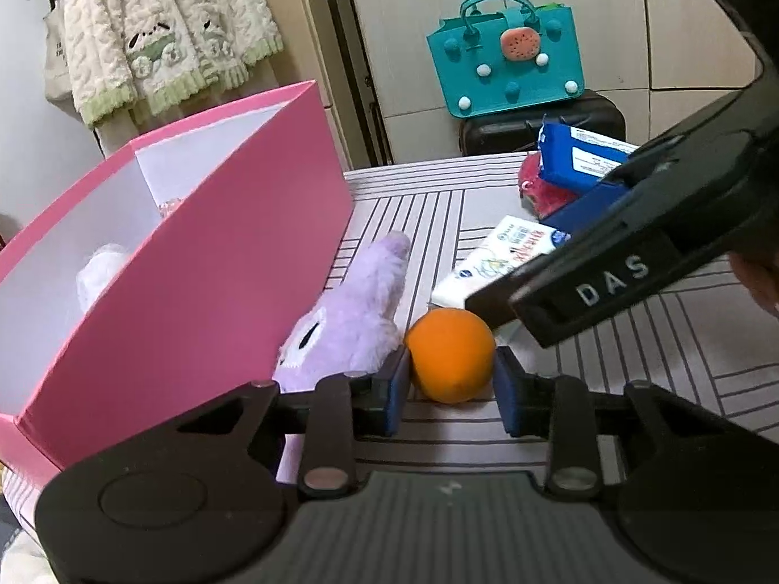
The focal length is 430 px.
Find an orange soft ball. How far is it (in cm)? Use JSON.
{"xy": [450, 354], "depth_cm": 14.9}
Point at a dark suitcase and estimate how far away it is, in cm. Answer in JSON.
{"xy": [500, 134], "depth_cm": 83.0}
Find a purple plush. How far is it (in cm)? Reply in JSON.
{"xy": [353, 316], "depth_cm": 15.0}
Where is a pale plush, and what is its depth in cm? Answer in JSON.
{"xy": [100, 276], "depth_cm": 20.1}
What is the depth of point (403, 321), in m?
0.224
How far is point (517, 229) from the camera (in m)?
0.225
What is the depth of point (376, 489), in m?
0.055
